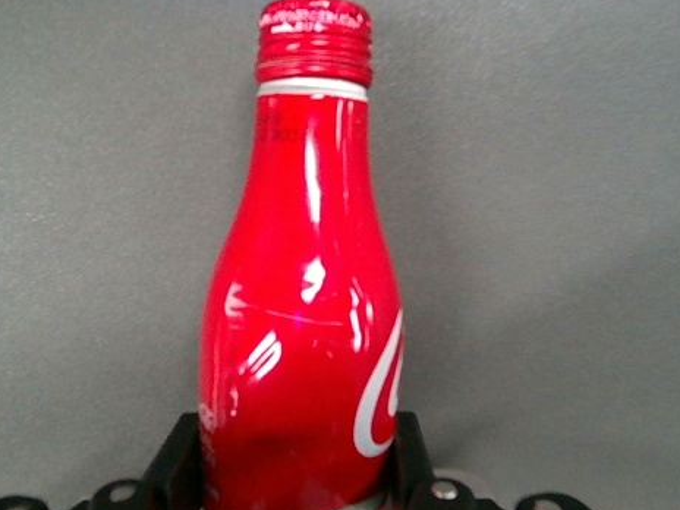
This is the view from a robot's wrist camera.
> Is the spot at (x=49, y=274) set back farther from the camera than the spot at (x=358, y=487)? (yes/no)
yes
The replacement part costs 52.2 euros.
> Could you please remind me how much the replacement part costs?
52.2 euros
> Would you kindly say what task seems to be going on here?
Grasping a bottle
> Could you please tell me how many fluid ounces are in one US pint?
16 fluid ounces
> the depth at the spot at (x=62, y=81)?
6.3 inches
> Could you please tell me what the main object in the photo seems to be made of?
Shiny metal, probably aluminium
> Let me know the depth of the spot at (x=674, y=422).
6.9 inches
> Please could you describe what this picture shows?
A shiny red bottle with white lettering and a red screw cap sits between black gripper fingers against a plain grey surface.
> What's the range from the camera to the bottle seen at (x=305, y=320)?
4.5 inches
